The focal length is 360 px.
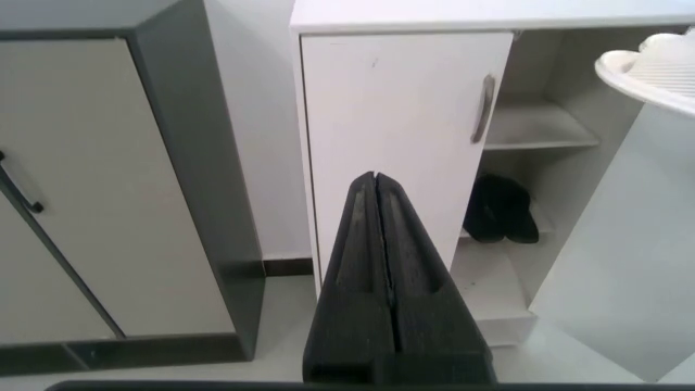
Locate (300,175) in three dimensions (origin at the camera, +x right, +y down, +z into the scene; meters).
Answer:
(-0.100, -0.058, 0.828)

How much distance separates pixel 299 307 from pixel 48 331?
0.53 metres

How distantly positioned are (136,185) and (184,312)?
1.032 feet

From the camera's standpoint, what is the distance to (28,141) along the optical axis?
1.472ft

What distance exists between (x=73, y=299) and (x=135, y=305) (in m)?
0.10

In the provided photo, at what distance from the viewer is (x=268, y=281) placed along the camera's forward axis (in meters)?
1.02

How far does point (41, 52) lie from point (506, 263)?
94.0cm

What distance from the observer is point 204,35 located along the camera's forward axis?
23.19 inches

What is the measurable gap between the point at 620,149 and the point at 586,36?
21.5 cm

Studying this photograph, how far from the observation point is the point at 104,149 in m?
0.46

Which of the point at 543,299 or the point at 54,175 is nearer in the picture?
the point at 54,175

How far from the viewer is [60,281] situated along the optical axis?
2.058ft

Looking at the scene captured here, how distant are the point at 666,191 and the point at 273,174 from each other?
699mm

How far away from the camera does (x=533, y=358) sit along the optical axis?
2.833 ft

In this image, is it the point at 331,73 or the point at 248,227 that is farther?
the point at 248,227

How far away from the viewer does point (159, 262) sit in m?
0.60

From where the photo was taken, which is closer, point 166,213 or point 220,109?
point 166,213

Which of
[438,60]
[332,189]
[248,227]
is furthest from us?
[248,227]

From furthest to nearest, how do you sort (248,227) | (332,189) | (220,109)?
(248,227) → (220,109) → (332,189)

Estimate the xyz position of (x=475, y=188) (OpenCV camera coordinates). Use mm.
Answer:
(278, -26, 761)

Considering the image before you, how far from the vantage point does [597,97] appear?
1.874 feet

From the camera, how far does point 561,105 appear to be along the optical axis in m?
0.67

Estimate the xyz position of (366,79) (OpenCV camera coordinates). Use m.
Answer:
(0.026, -0.139, 0.413)
